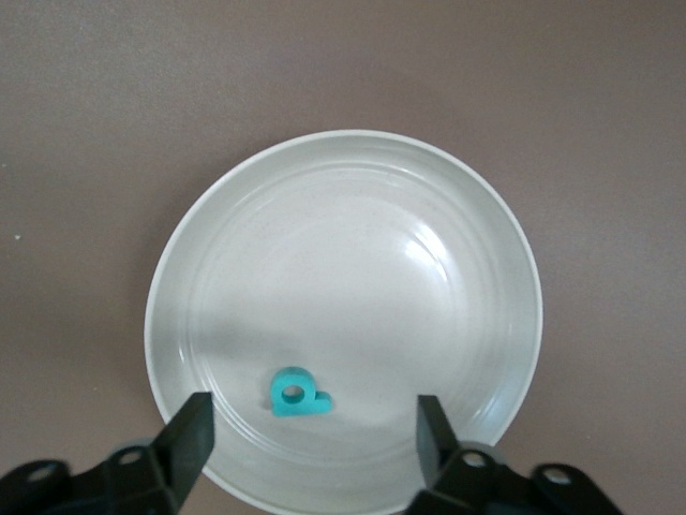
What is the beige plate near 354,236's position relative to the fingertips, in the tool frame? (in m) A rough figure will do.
0.02 right, 0.06 up and 0.06 forward
